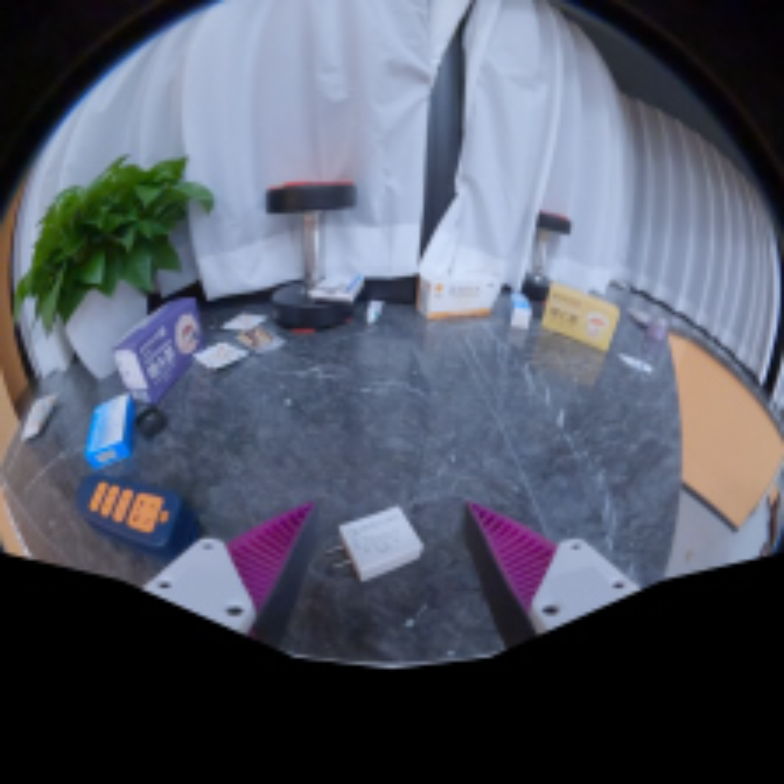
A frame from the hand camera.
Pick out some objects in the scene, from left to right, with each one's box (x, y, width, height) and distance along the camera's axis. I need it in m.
purple box: [116, 298, 87, 104], 0.348 m
white packet: [192, 343, 56, 28], 0.451 m
white packet: [224, 315, 42, 17], 0.552 m
black round stool: [266, 182, 91, 147], 0.514 m
white power adapter: [340, 508, 84, 73], 0.206 m
white orange box: [416, 273, 84, 45], 0.601 m
small white blue box: [511, 294, 21, 35], 0.613 m
black round stool: [522, 210, 48, 108], 0.785 m
yellow box: [542, 284, 78, 66], 0.576 m

